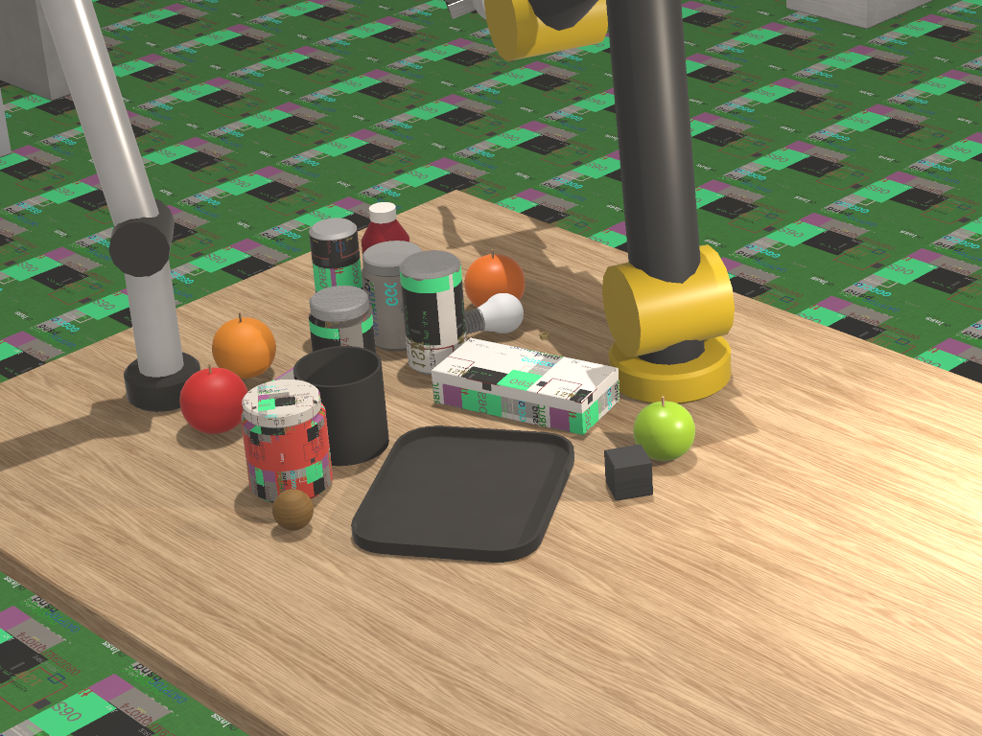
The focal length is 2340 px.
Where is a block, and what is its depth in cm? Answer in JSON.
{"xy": [628, 472], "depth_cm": 226.1}
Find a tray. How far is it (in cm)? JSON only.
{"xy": [464, 494], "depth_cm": 229.9}
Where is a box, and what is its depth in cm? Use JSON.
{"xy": [526, 385], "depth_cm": 241.4}
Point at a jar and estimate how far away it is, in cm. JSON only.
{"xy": [286, 439], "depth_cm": 227.0}
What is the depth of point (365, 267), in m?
2.558
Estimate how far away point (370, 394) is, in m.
2.349
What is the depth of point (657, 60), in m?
2.318
